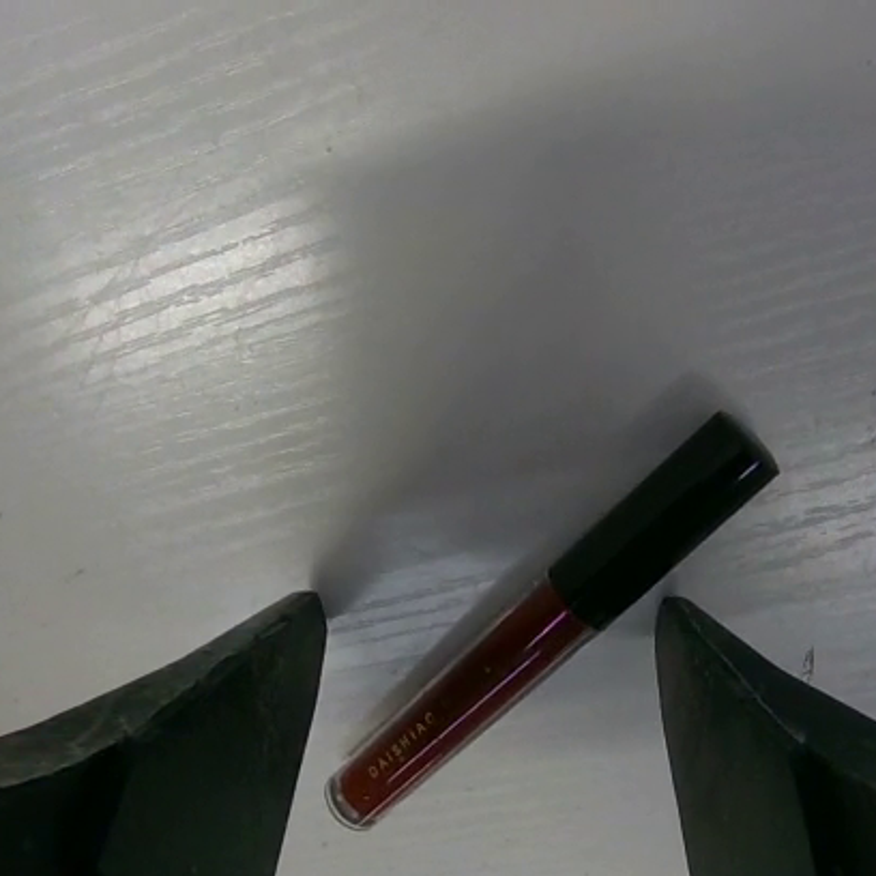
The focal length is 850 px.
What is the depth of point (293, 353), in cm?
13.1
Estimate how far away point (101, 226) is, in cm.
12.4
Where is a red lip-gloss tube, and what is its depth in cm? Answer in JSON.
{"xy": [722, 466], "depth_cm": 12.6}
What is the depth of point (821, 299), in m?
0.124
